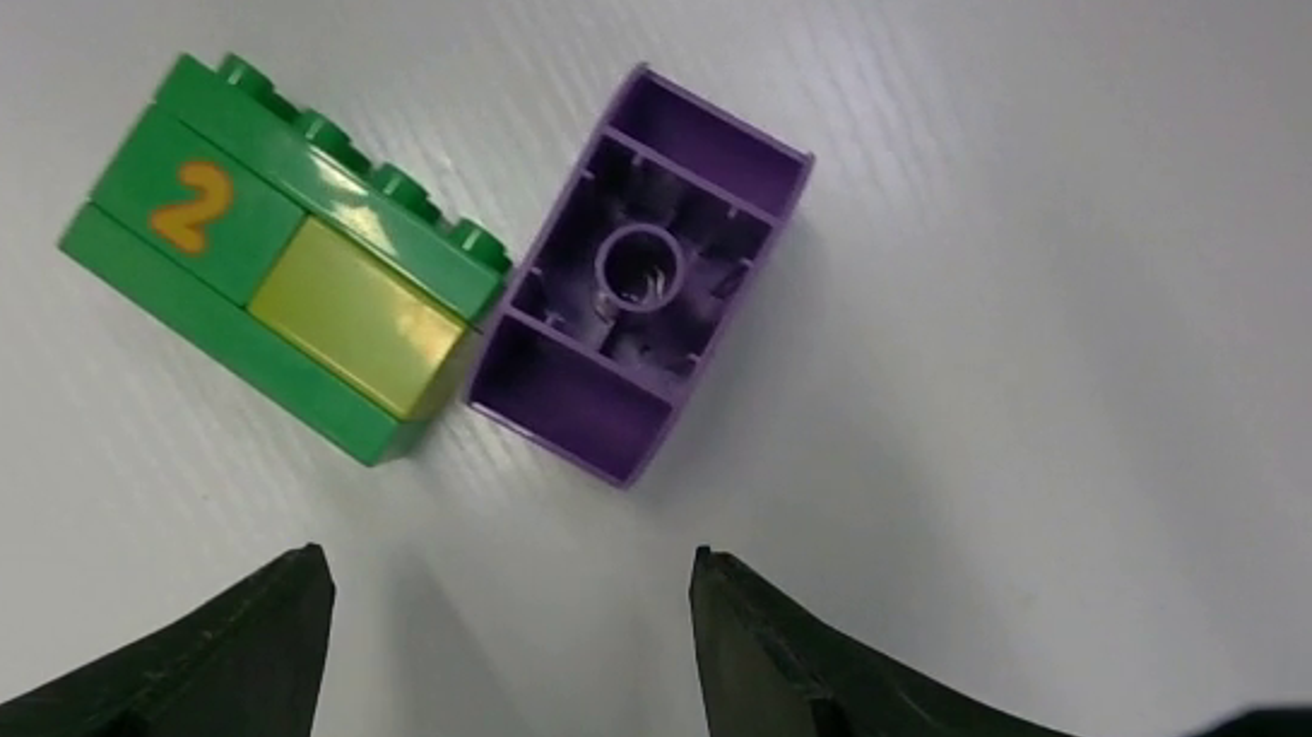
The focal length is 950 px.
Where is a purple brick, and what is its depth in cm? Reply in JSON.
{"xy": [677, 201], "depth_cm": 15.1}
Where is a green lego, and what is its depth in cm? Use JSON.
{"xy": [287, 145], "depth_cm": 15.2}
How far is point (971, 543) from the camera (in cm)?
18.1
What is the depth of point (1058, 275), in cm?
17.7
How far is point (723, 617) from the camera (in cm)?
12.8
